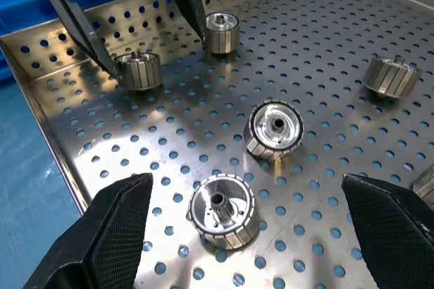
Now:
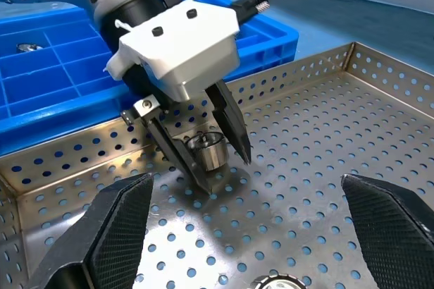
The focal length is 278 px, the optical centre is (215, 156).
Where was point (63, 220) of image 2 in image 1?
[76, 96]
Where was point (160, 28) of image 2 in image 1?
out of view
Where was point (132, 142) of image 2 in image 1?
[130, 30]
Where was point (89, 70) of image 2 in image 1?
out of view
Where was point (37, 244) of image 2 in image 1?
[57, 114]
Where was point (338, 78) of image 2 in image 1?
out of view
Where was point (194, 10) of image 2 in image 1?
out of view
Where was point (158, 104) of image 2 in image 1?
out of view
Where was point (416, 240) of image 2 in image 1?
on the gripper
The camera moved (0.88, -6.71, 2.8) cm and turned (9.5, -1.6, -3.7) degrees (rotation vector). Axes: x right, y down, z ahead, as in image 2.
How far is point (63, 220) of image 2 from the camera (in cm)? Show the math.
Same point in image 1: (76, 96)
Lens distortion: small
With the camera's turn undone = (76, 96) rotated by (-9.5, 1.6, 3.7) degrees = (91, 135)
Disparity in y = 135 - 220 = -85 px
Pixels from centre = 135 - 156 = -21 px
Depth = (focal length * move down - pixels from centre * move ahead) / disparity = (278 * (-6.71) - (-21) * 2.8) / (-85) = (-1865.38 - (-58.8)) / (-85) = -1806.58 / (-85) = 21.3 cm
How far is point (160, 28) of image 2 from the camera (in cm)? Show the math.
Same point in image 1: out of view, so can't triangulate
Estimated depth ~ 13.0 cm
